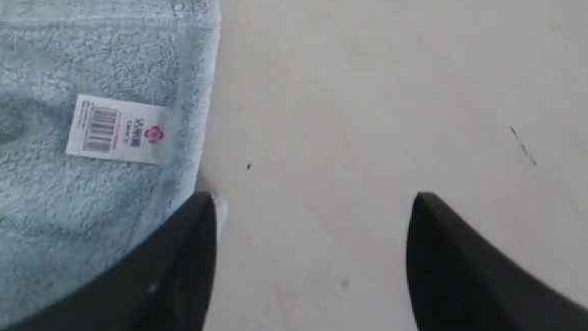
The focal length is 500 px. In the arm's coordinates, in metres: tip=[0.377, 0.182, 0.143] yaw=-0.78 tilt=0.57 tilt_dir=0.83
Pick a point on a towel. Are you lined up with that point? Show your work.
Towel: at (72, 213)
Going straight down, the gripper lands at: (317, 215)
Gap right in the image ≈ -0.124 m
Gap up in the image ≈ -0.001 m
Image right, in the arm's axes = (cos(yaw), sin(yaw)) = (cos(-0.78), sin(-0.78)) = (0.711, -0.703)
Image up, in the arm's axes = (-sin(yaw), cos(yaw)) = (0.703, 0.711)
Move = gap right × image right + gap up × image up = -0.124 × (0.711, -0.703) + (-0.001) × (0.703, 0.711) = (-0.089, 0.086) m
Target = tip + move = (0.377, 0.182) + (-0.089, 0.086) = (0.288, 0.268) m
Distance to move = √((-0.089)² + 0.086²) = 0.124 m
Lined up (within 0.02 m)? 0.124 ≥ 0.02, so no
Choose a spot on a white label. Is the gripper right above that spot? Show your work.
White label: at (110, 129)
Going straight down, the gripper lands at: (317, 215)
Gap right in the image ≈ -0.110 m
Gap up in the image ≈ 0.043 m
Image right, in the arm's axes = (cos(yaw), sin(yaw)) = (cos(-0.78), sin(-0.78)) = (0.711, -0.703)
Image up, in the arm's axes = (-sin(yaw), cos(yaw)) = (0.703, 0.711)
Move = gap right × image right + gap up × image up = -0.110 × (0.711, -0.703) + 0.043 × (0.703, 0.711) = (-0.048, 0.108) m
Target = tip + move = (0.377, 0.182) + (-0.048, 0.108) = (0.329, 0.290) m
Distance to move = √((-0.048)² + 0.108²) = 0.118 m
Lined up (within 0.02 m)? 0.118 ≥ 0.02, so no
